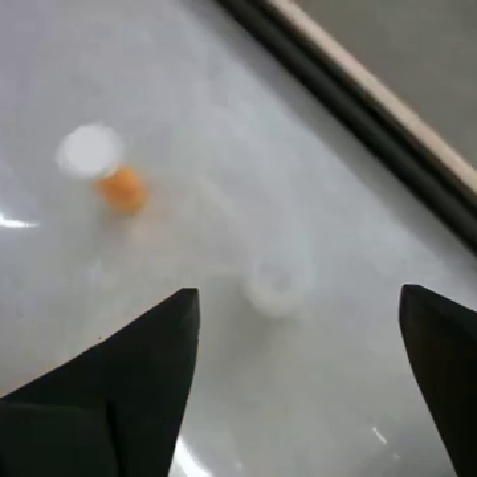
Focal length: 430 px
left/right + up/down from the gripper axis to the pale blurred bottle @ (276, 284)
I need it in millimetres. left 7 mm, then down 52 mm
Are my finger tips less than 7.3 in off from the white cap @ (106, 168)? yep
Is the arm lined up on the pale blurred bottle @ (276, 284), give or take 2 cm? nope
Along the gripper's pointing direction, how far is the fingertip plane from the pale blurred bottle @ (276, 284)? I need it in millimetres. around 117 mm
